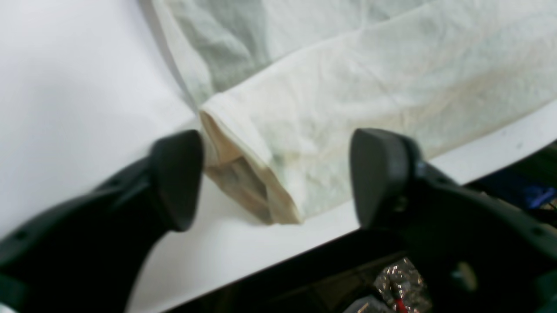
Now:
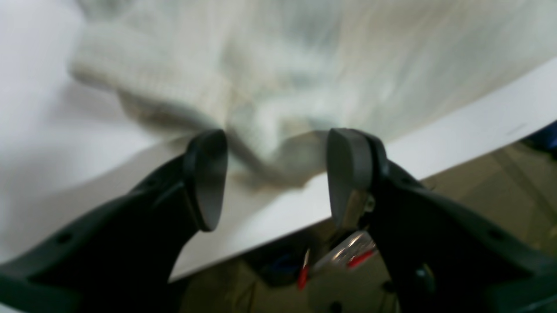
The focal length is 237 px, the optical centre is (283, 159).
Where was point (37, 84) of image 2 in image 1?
[145, 140]
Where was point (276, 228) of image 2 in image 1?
[281, 251]
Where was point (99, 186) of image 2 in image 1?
hidden
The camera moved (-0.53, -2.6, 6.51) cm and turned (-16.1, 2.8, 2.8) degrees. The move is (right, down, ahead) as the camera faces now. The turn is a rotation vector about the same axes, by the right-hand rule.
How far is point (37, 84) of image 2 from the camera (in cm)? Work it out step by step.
Match in image 1: (145, 140)
Lens distortion: small
Without the rotation = (145, 140) rotated by (16.1, -2.8, -2.8) degrees = (117, 76)
Parallax in x = 117 - 37 = 80 px
Pixels from centre = 117 - 283 = -166 px
Depth = (focal length × move right - pixels from centre × move ahead) / parallax = (237 × (-0.53) - (-166) × 6.51) / 80 = (-125.61 - (-1080.66)) / 80 = 955.05 / 80 = 11.9 cm
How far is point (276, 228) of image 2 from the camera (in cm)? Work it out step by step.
Match in image 1: (281, 251)
Lens distortion: small
Without the rotation = (281, 251) rotated by (16.1, -2.8, -2.8) degrees = (272, 181)
Parallax in y = 181 - 228 = -47 px
Pixels from centre = 181 - 159 = 22 px
Depth = (focal length × move down - pixels from centre × move ahead) / parallax = (237 × (-2.6) - 22 × 6.51) / (-47) = (-616.2 - 143.22) / (-47) = -759.42 / (-47) = 16.2 cm
